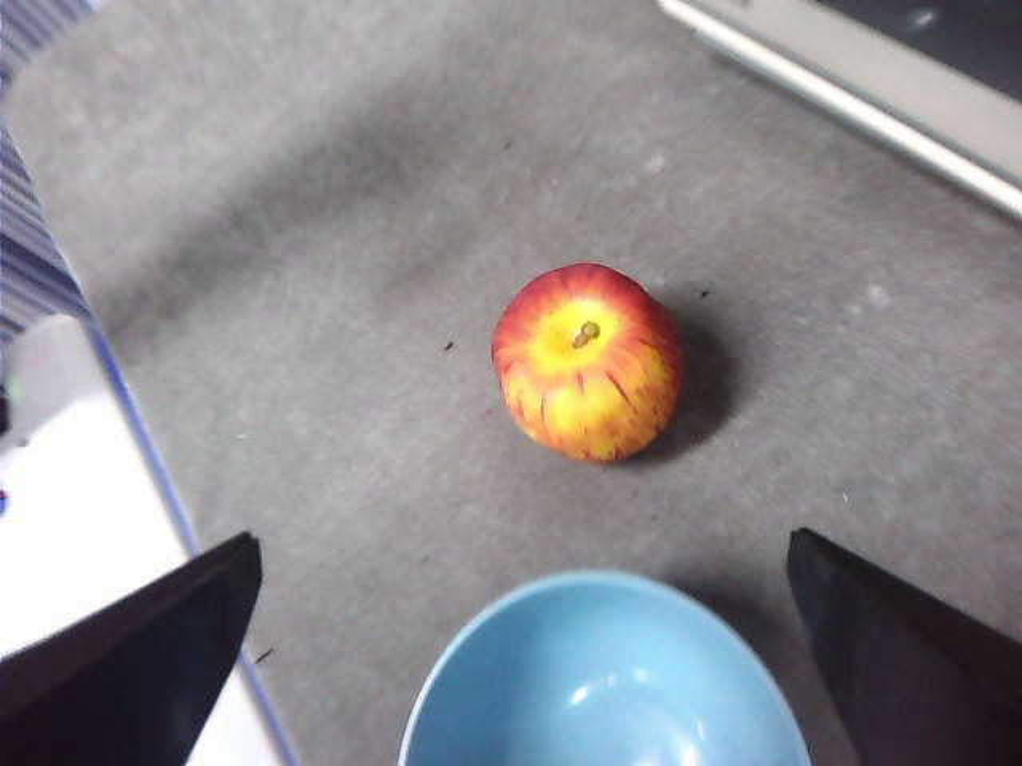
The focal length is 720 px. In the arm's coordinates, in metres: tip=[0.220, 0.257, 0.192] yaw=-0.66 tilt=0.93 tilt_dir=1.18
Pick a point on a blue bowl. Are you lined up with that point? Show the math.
Blue bowl: at (606, 679)
Where the gripper would land, going straight down: (671, 675)
Error right in the picture ≈ -0.024 m
Error up in the picture ≈ 0.000 m
Picture right, in the arm's axes = (cos(yaw), sin(yaw)) = (cos(-0.66), sin(-0.66)) = (0.790, -0.613)
Picture up, in the arm's axes = (-sin(yaw), cos(yaw)) = (0.613, 0.790)
Move = error right * picture right + error up * picture up = -0.024 * (0.790, -0.613) + 0.000 * (0.613, 0.790) = (-0.019, 0.015) m
New position = tip + move = (0.220, 0.257) + (-0.019, 0.015) = (0.201, 0.272) m
Distance to move = sqrt((-0.019)^2 + 0.015^2) = 0.024 m
Lined up (within 0.02 m)? 0.024 >= 0.02, so no
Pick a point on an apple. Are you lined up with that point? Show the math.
Apple: at (586, 363)
Where the gripper would land, going straight down: (671, 675)
Error right in the picture ≈ -0.011 m
Error up in the picture ≈ 0.096 m
Picture right, in the arm's axes = (cos(yaw), sin(yaw)) = (cos(-0.66), sin(-0.66)) = (0.790, -0.613)
Picture up, in the arm's axes = (-sin(yaw), cos(yaw)) = (0.613, 0.790)
Move = error right * picture right + error up * picture up = -0.011 * (0.790, -0.613) + 0.096 * (0.613, 0.790) = (0.050, 0.083) m
New position = tip + move = (0.220, 0.257) + (0.050, 0.083) = (0.270, 0.340) m
Distance to move = sqrt(0.050^2 + 0.083^2) = 0.097 m
Lined up (within 0.02 m)? 0.097 >= 0.02, so no
